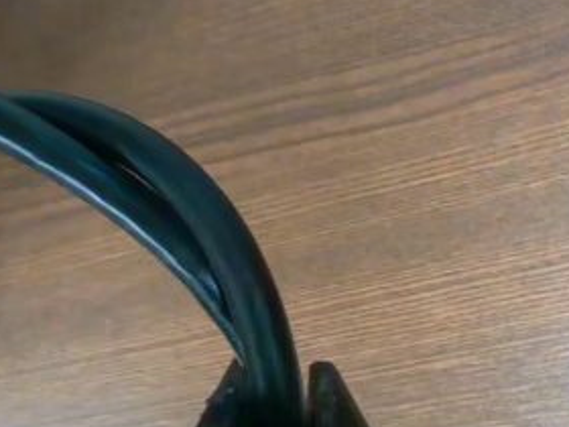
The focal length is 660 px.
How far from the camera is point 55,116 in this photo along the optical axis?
8.8cm

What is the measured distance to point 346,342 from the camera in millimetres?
293

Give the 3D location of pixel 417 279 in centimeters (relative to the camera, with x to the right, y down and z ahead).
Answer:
(5.7, 2.8, 28.5)

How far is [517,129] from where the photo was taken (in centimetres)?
27.3

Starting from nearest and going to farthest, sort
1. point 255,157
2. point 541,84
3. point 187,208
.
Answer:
point 187,208 < point 541,84 < point 255,157

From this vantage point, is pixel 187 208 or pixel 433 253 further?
pixel 433 253

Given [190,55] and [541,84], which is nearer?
[541,84]

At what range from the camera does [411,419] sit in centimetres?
28.7

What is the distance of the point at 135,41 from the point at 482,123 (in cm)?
16.7

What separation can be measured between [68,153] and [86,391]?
10.43 inches

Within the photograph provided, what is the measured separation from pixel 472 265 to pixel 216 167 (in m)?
0.122

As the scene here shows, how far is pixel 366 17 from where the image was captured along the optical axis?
0.944 ft

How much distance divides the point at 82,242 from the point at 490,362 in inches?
7.68

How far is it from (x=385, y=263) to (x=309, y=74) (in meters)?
0.090

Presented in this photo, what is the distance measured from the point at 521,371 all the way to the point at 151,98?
0.670 ft

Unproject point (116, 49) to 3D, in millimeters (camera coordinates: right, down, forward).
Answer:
(-82, -80, 318)

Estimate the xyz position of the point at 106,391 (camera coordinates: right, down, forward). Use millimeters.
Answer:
(-84, 84, 321)

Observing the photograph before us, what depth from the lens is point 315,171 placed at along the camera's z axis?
0.295 meters

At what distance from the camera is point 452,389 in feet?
0.926

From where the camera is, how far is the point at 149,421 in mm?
316

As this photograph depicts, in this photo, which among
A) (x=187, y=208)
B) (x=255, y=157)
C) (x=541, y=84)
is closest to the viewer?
(x=187, y=208)

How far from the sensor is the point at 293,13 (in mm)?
296

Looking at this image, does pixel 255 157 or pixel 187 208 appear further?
pixel 255 157
